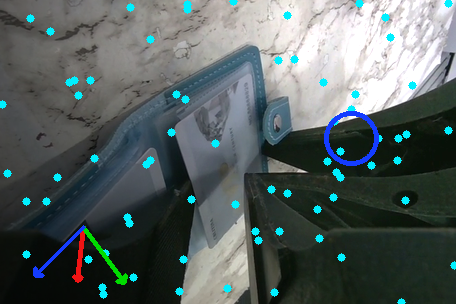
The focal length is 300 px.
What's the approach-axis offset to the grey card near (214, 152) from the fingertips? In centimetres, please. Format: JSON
{"estimate_cm": 0.5}

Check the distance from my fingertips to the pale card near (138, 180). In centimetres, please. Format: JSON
{"estimate_cm": 5.1}

